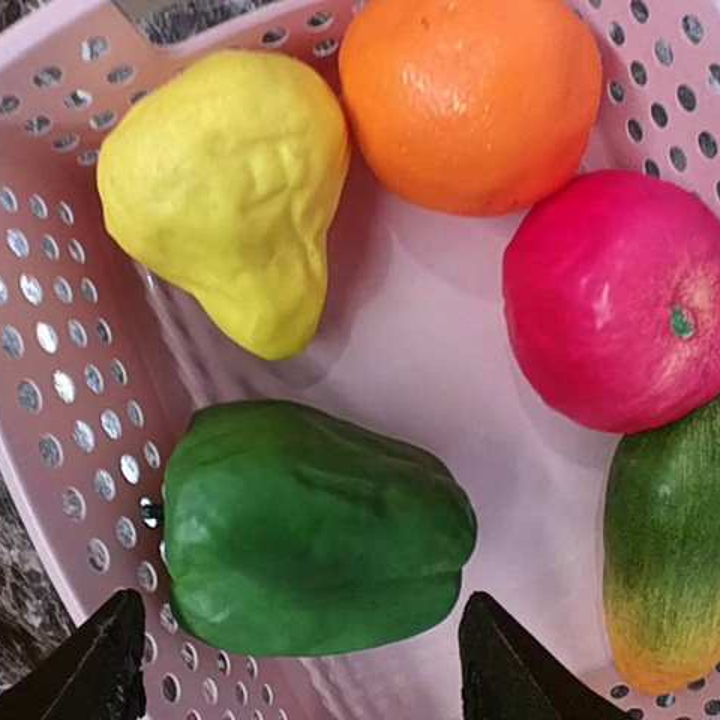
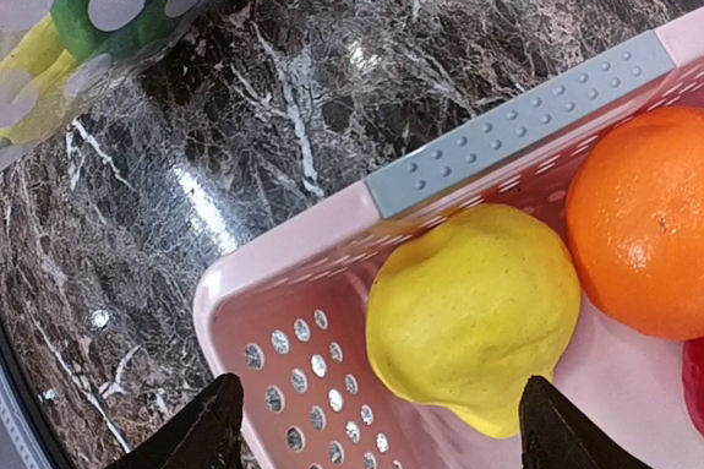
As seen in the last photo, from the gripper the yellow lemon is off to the right.
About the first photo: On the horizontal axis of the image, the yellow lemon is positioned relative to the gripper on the left.
